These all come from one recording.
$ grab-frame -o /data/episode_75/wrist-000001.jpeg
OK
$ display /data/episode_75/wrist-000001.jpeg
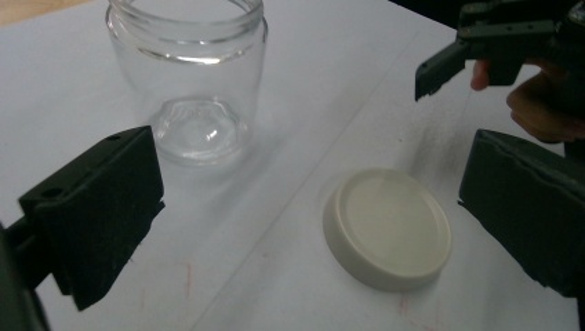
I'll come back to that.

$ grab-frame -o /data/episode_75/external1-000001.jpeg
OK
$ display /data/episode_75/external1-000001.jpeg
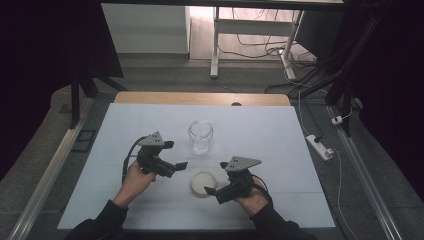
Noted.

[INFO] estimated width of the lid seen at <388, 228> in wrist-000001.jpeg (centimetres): 8
